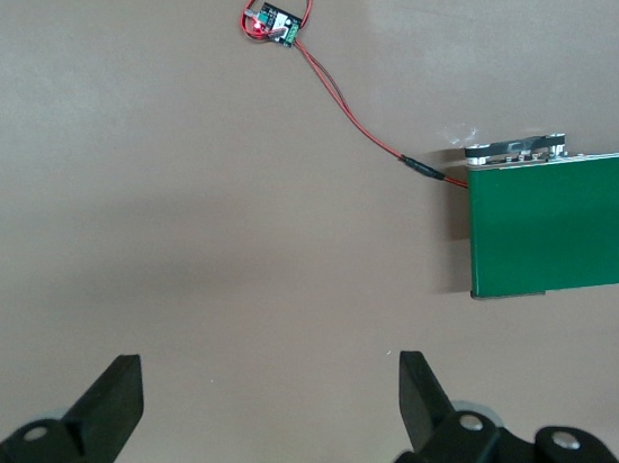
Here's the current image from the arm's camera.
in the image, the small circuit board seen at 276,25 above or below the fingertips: above
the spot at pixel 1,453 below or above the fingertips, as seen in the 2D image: below
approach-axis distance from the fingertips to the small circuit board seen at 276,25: 36 centimeters
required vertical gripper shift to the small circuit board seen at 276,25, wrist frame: 23 centimeters up
